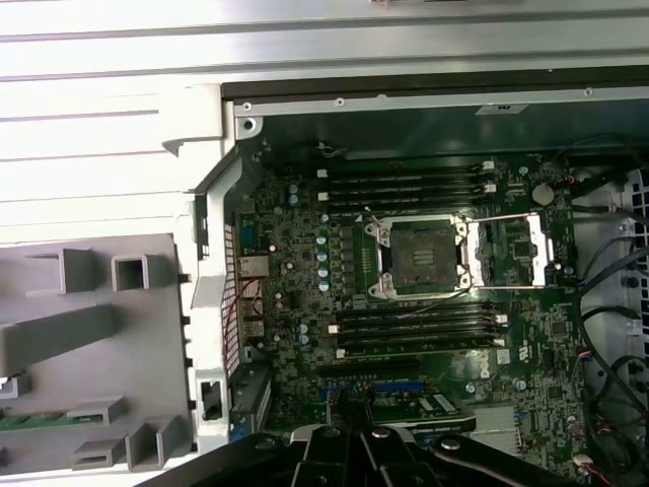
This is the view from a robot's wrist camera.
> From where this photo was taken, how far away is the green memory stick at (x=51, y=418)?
350mm
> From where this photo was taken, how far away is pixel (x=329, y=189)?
357mm
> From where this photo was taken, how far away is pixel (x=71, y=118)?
381mm
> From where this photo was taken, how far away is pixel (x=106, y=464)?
343mm
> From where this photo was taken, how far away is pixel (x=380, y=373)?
359mm
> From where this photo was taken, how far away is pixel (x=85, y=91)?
382mm
